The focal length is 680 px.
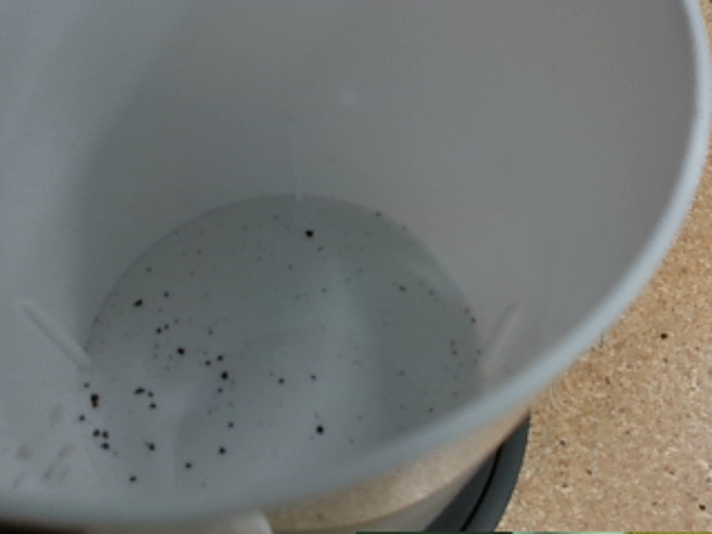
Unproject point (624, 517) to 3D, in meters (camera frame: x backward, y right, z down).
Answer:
(-0.161, 0.060, 0.059)

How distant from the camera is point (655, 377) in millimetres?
180

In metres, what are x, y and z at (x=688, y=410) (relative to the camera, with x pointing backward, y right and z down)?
(-0.175, 0.082, 0.037)

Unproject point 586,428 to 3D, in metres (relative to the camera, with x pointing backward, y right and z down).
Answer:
(-0.172, 0.055, 0.041)

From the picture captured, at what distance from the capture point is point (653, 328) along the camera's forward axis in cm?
18.7

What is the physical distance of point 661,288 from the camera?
0.194 m

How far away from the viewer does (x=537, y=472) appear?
0.542 ft

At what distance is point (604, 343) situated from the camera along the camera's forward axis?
18.4 cm

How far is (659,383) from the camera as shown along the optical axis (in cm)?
17.9

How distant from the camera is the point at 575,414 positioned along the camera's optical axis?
0.569 feet

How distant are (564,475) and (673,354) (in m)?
0.047

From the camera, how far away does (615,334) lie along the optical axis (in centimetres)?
18.6

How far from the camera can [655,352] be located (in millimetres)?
184
